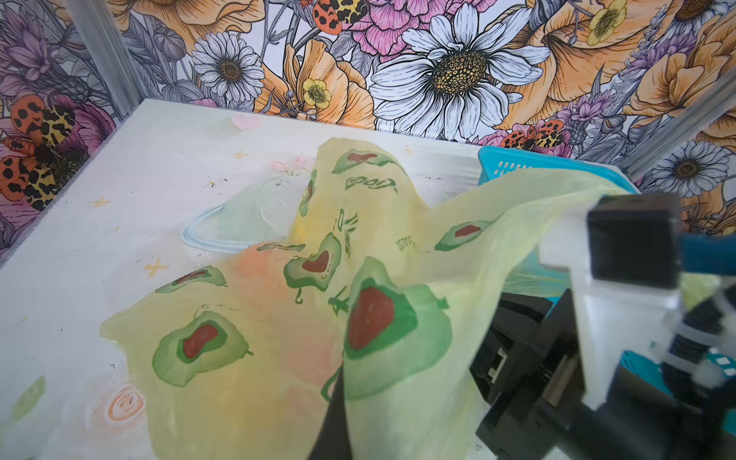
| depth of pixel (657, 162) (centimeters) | 65.2 |
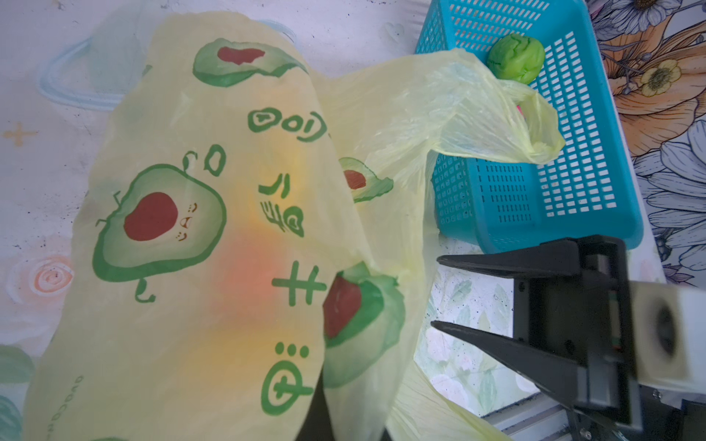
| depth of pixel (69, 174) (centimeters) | 24.3 |
